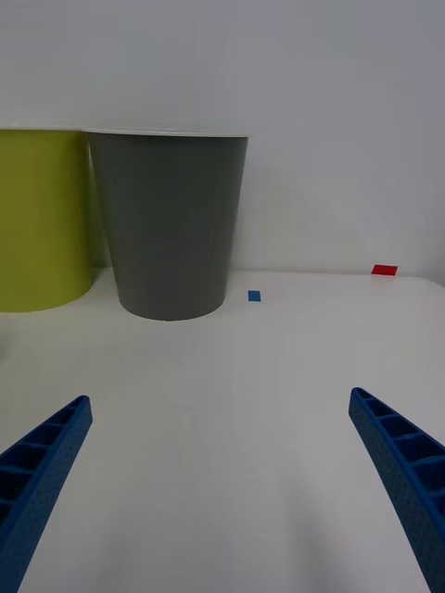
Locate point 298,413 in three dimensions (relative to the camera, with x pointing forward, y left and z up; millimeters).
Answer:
(328, -72, -103)

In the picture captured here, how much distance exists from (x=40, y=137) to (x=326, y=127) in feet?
1.273

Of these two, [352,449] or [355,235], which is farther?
[355,235]

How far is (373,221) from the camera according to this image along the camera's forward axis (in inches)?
23.18

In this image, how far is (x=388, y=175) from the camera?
0.551 m

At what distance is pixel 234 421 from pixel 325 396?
9.3 cm

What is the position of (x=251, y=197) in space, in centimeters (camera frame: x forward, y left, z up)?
(59.4, -5.4, 16.5)

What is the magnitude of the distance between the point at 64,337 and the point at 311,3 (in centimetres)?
53.1

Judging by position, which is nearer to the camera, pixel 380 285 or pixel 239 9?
pixel 239 9

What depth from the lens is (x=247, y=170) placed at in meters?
0.573

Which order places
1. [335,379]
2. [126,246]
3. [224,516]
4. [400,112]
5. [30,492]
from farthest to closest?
[400,112] → [126,246] → [335,379] → [224,516] → [30,492]

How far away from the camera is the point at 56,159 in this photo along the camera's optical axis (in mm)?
444

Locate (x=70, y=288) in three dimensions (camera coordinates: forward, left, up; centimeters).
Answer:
(53.4, 21.7, 1.6)

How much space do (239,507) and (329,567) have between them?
6.4cm

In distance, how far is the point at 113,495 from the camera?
260 millimetres

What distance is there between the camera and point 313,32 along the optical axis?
1.570 feet

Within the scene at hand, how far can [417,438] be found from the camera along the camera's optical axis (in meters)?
0.116

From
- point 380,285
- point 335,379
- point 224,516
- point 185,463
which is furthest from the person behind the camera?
point 380,285

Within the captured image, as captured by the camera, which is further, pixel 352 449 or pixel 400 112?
pixel 400 112

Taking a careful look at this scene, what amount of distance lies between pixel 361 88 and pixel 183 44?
0.840ft

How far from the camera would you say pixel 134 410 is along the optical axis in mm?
337

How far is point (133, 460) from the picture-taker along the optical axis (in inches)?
11.27

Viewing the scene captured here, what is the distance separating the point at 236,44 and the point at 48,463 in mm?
561
